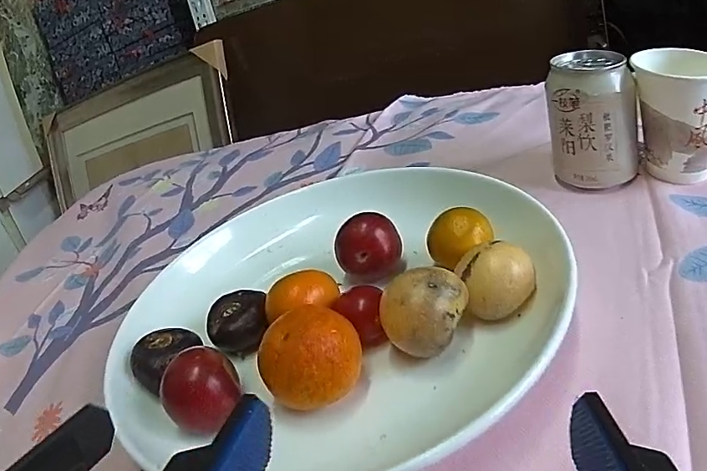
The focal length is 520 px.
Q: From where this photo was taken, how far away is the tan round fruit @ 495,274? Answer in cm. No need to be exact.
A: 24 cm.
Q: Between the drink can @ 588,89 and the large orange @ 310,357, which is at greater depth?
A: The drink can.
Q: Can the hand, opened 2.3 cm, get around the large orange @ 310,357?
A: No.
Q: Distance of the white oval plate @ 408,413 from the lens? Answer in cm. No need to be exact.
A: 22 cm.
